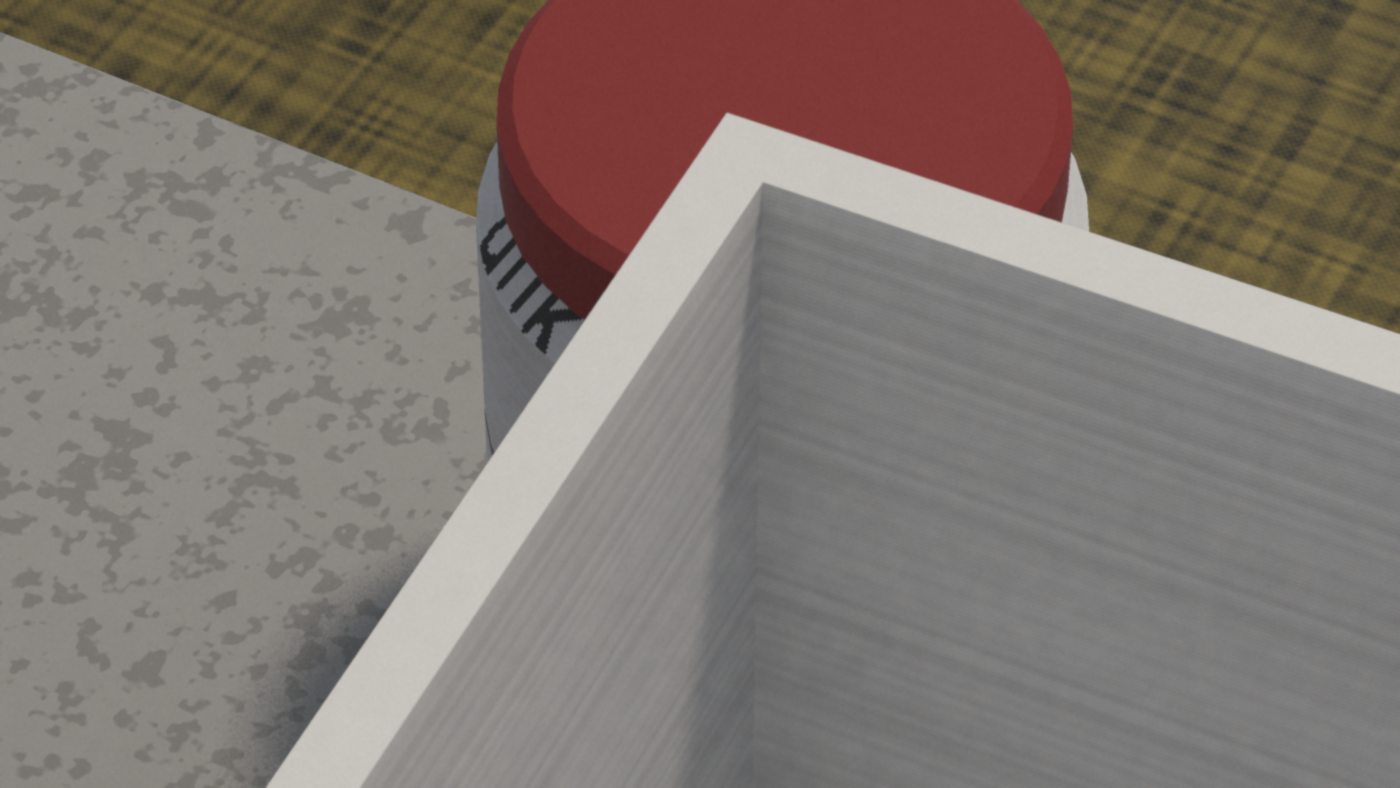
farther from camera: point (1302, 624) than point (174, 682)? (Y/N)
N

Which sits further from the lens, point (251, 39) or point (785, 451)? Use a full sentence.
Looking at point (785, 451) and point (251, 39), the one further back is point (251, 39).

What's the distance to point (1328, 113) from the camera position? Use a full sentence.
The distance from the camera to point (1328, 113) is 1.622 m.

Guess how far point (725, 590) is from the lens. Use a full sentence.
Point (725, 590) sits 0.512 m from the camera.

Looking at this photo, what's the depth of point (763, 551)? Use a full sentence.
The picture puts point (763, 551) at a depth of 0.518 m.

Give me the direct distance from point (725, 590) to point (251, 39). Use a full sentence.
Going straight from point (725, 590) to point (251, 39) covers 1.155 m.

